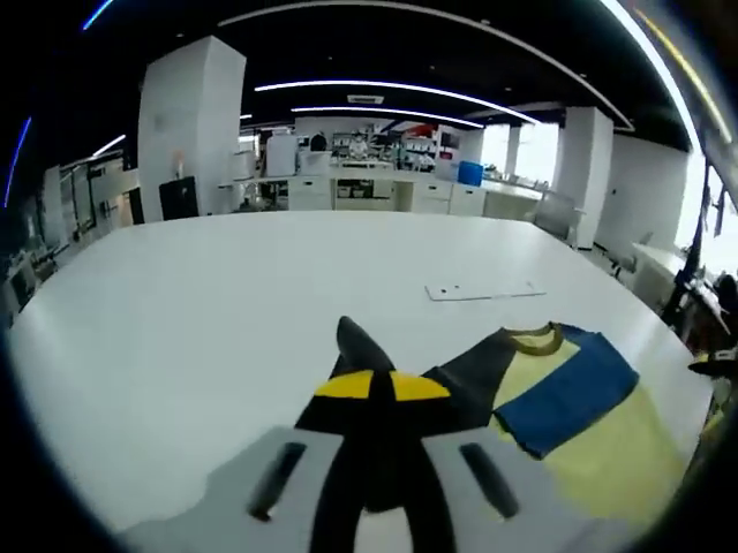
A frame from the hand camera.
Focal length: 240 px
the spot at pixel (512, 112) camera distance (cm)	395.0
the spot at pixel (228, 105) distance to camera (cm)	216.2
more distant of the spot at pixel (209, 197) / the spot at pixel (215, 328)	spot at pixel (209, 197)
distance camera to the spot at pixel (188, 326) (cm)	32.2
measured depth of the spot at pixel (188, 403) (cm)	19.8
distance from the spot at pixel (188, 403) to the spot at pixel (188, 326) (cm)	17.1
range to the spot at pixel (468, 395) (cm)	24.4
